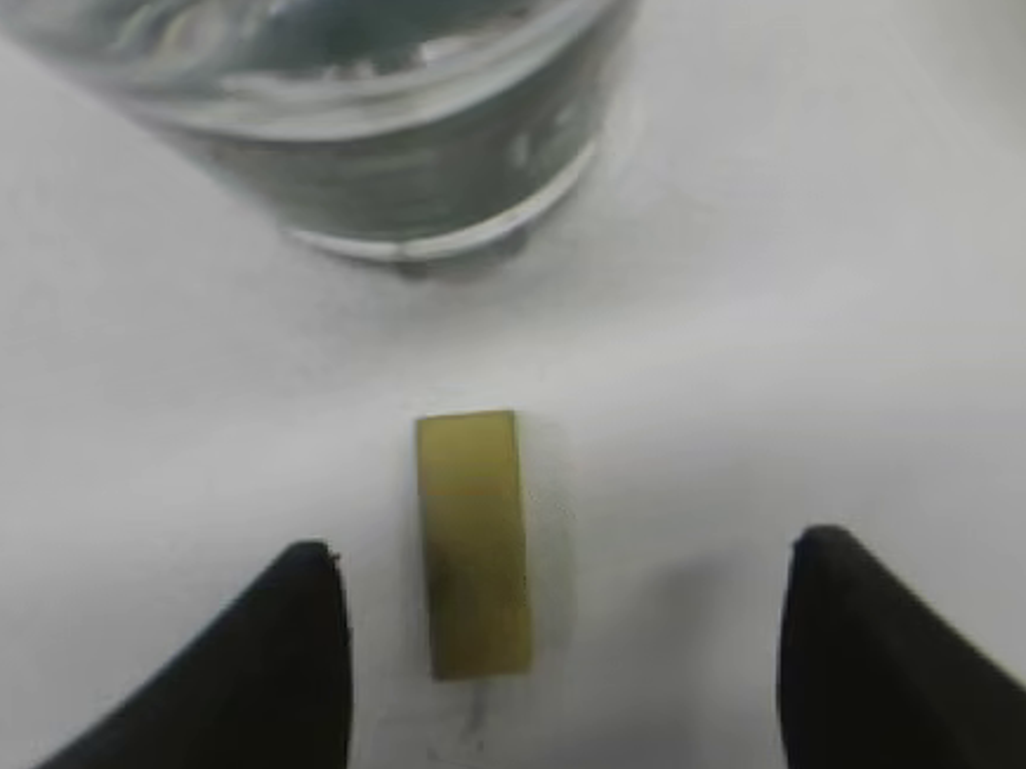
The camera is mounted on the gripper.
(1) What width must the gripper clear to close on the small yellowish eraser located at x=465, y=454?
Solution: My estimate is 0.4 inches.
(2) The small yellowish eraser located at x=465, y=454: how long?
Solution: It measures roughly 1.2 inches.
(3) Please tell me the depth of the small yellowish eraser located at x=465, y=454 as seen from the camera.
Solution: Estimated at 5.2 inches.
